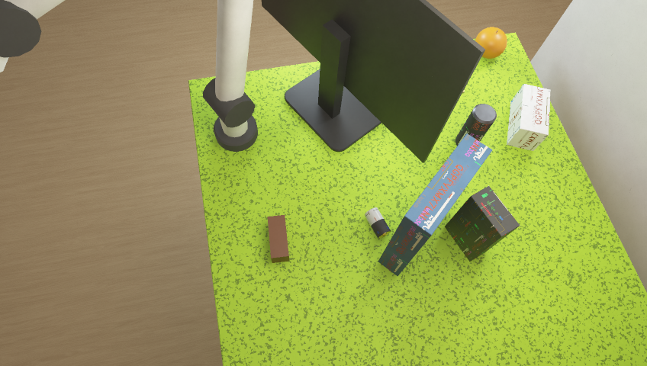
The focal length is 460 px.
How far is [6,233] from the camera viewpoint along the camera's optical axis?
1.74 metres

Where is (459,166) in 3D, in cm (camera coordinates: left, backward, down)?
(-23.1, -77.7, -2.8)

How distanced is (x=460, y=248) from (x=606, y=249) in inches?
13.10

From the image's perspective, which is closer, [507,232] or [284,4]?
[507,232]

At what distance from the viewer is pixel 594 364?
3.022ft

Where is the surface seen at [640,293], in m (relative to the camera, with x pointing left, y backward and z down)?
(-0.682, -0.986, 0.239)

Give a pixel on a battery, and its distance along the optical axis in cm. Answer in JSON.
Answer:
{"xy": [377, 223], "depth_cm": 99.3}

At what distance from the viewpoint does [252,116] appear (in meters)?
1.09

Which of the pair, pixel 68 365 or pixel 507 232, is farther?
pixel 68 365

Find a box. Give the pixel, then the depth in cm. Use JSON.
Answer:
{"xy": [434, 203], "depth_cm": 74.6}

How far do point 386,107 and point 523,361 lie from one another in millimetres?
582

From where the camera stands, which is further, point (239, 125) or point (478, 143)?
point (239, 125)

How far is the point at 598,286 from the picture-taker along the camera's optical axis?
98.9 centimetres

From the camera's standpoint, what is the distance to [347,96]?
115.5cm

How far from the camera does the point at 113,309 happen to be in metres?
1.65

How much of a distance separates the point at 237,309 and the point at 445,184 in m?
0.49

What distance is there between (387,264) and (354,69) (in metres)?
0.42

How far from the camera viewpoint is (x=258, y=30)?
2220 millimetres

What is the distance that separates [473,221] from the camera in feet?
2.97

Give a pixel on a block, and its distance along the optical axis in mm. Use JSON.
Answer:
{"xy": [278, 239], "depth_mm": 960}
